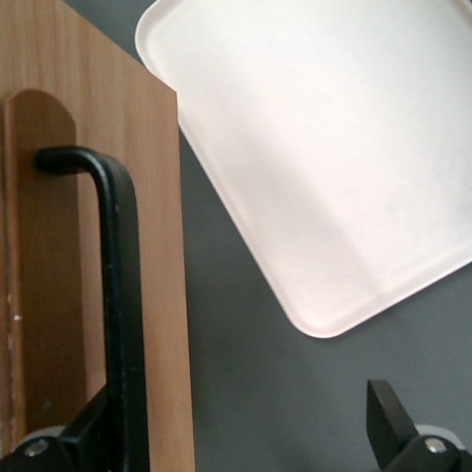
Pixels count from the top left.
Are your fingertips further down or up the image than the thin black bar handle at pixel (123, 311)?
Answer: The fingertips are further down in the image.
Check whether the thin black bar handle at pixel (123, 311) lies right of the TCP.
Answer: No
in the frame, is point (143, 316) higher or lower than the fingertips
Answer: In the frame, point (143, 316) appears higher than the fingertips.
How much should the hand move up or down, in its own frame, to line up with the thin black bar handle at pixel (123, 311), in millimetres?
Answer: The thin black bar handle at pixel (123, 311) is 38mm up.
